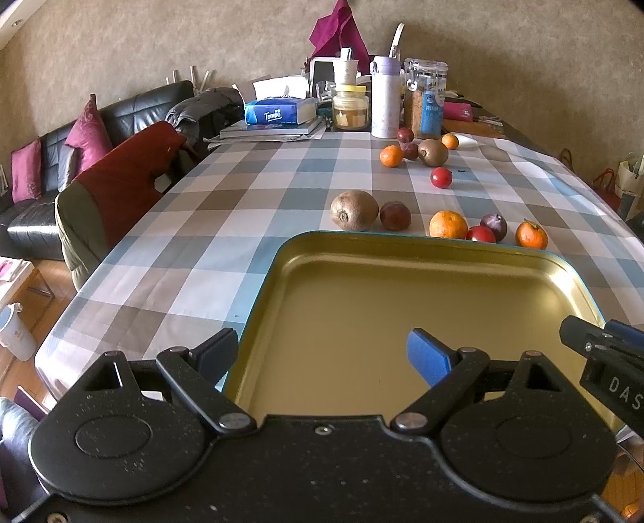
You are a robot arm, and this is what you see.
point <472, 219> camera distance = 369 mm
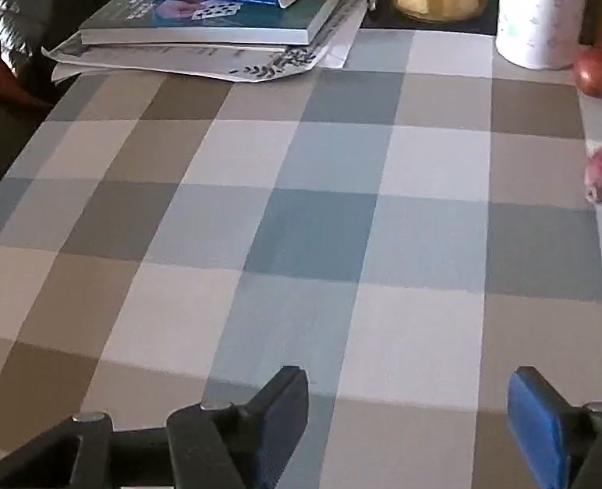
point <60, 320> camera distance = 314 mm
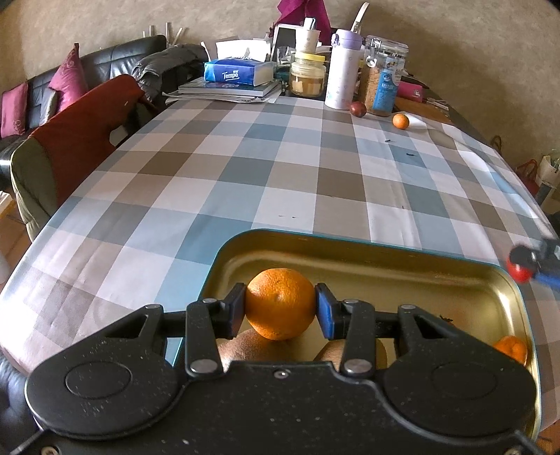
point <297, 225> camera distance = 280 mm
